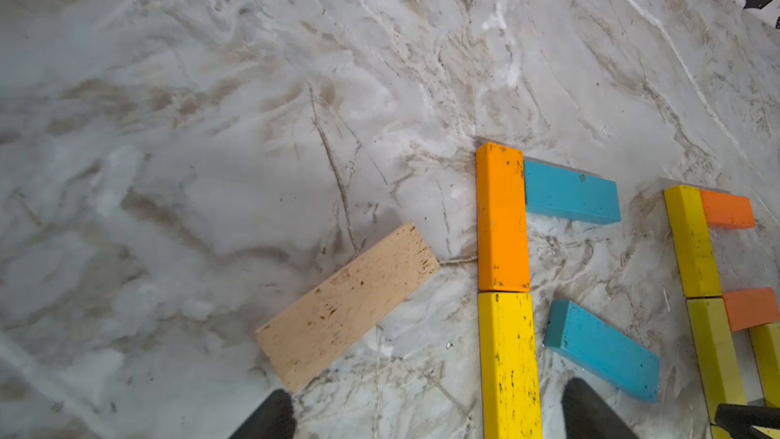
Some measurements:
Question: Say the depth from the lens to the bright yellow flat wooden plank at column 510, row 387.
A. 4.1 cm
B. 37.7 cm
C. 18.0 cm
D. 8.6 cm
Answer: C.

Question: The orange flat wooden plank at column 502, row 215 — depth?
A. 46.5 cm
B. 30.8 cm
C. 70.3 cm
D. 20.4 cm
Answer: D.

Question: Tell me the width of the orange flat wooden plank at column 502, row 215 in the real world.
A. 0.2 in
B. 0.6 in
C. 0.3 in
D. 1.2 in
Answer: D.

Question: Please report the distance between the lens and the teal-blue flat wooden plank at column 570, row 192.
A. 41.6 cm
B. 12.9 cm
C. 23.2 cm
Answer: C.

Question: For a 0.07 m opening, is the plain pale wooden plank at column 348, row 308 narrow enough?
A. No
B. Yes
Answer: B.

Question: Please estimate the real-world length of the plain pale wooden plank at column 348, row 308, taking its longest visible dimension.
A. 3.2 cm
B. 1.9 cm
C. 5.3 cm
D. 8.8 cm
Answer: D.

